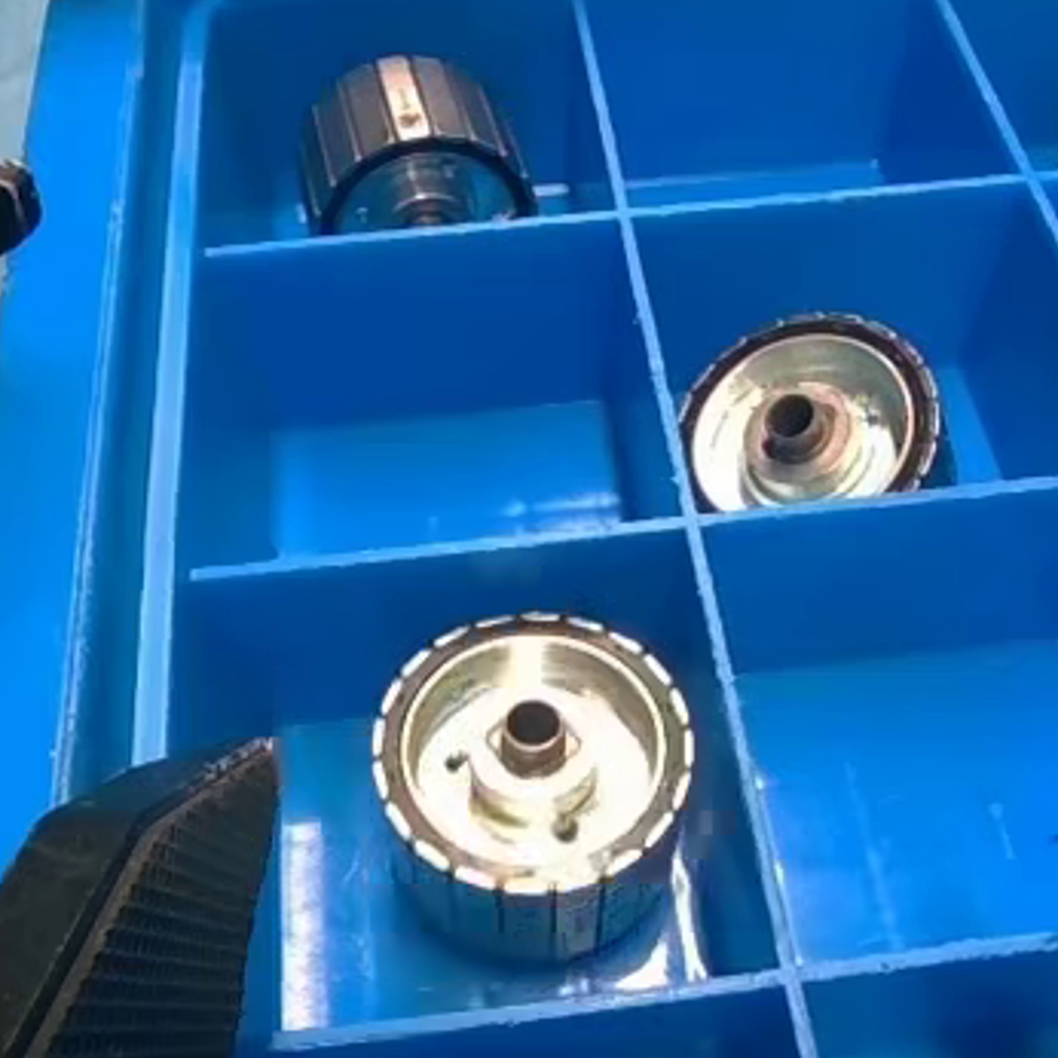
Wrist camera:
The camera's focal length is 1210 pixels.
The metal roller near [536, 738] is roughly 3.5 cm across.
